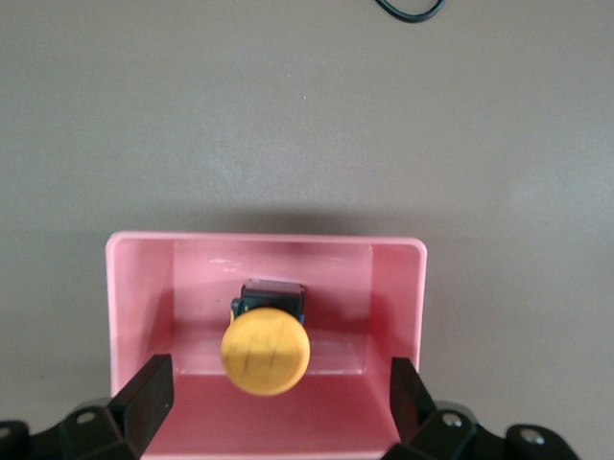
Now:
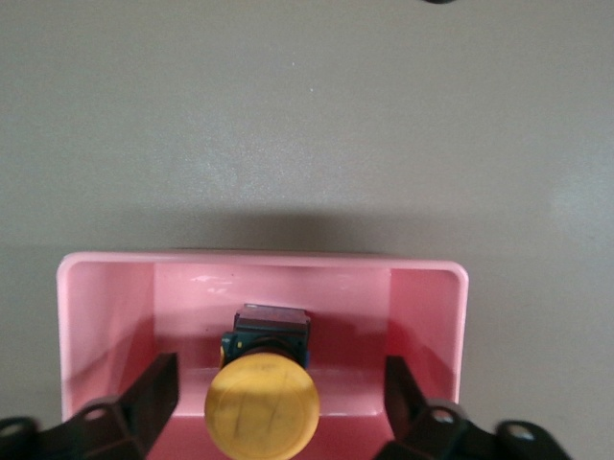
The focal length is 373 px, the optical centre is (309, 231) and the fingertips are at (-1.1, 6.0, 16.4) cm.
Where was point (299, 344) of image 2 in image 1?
[295, 308]
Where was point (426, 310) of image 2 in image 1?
[396, 281]
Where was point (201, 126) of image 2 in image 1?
[212, 129]
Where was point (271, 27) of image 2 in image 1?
[269, 44]
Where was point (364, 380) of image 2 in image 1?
[351, 344]
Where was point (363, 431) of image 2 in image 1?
[350, 386]
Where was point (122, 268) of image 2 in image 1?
[152, 245]
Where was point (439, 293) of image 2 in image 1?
[406, 266]
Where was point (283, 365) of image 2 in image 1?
[281, 316]
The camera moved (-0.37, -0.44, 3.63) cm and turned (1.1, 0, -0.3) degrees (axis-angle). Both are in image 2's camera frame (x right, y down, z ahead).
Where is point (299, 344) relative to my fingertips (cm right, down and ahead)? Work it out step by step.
In image 1: (295, 308)
Lens distortion: small
Without the rotation = (295, 308) rotated by (-1.1, 0, 0.3) degrees = (295, 315)
Parallax in y = 315 - 344 = -29 px
Pixels from centre = 315 - 231 = 84 px
Depth = (focal length · move down - pixels from centre · move ahead) / parallax = (373 · (-0.44) - 84 · 3.63) / (-29) = (-164.12 - 304.92) / (-29) = -469.04 / (-29) = 16.2 cm
Right of the camera = (x - centre x) · depth / focal length = (299 - 309) · 16.2 / 373 = -0.4 cm
Down from the camera = (y - centre y) · depth / focal length = (344 - 231) · 16.2 / 373 = 4.9 cm
From the fingertips = (right, down, depth) - fingertips = (-0.4, 4.9, 16.2) - (-1.1, 6.0, 16.4) = (0.7, -1.1, -0.2) cm
Would closing now pinch that exact spot? maybe
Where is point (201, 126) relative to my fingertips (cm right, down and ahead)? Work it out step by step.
In image 1: (212, 129)
Lens distortion: small, but the shift is too small to rely on once the turn is undone
Depth ≈ 19.0 cm
Right of the camera = (x - centre x) · depth / focal length = (201 - 309) · 19.0 / 373 = -5.5 cm
Down from the camera = (y - centre y) · depth / focal length = (126 - 231) · 19.0 / 373 = -5.3 cm
From the fingertips = (right, down, depth) - fingertips = (-5.5, -5.3, 19.0) - (-1.1, 6.0, 16.4) = (-4.4, -11.3, 2.6) cm
Would closing now pinch that exact spot? no
